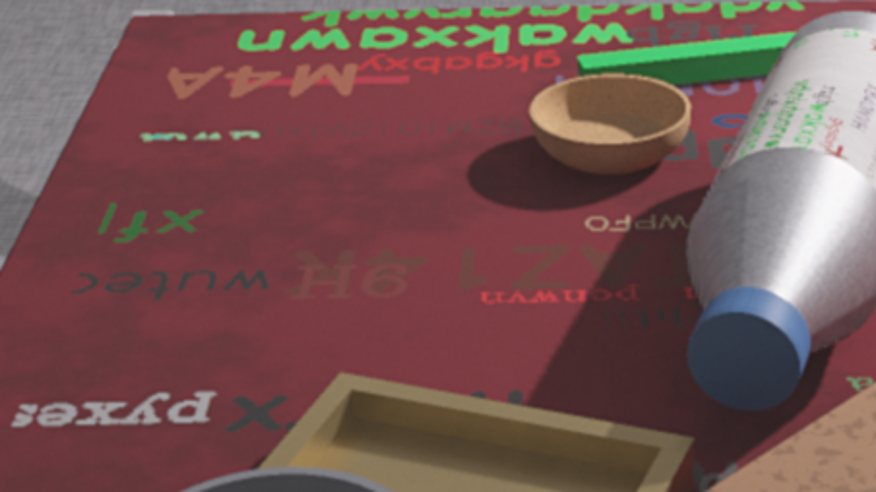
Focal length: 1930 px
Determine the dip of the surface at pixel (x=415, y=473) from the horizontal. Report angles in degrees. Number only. 0
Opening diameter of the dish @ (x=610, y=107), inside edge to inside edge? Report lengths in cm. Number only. 5
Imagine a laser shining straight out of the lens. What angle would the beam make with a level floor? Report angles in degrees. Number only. 29
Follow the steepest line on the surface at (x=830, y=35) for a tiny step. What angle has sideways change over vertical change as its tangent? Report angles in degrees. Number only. 77
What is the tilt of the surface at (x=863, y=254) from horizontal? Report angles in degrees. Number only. 69
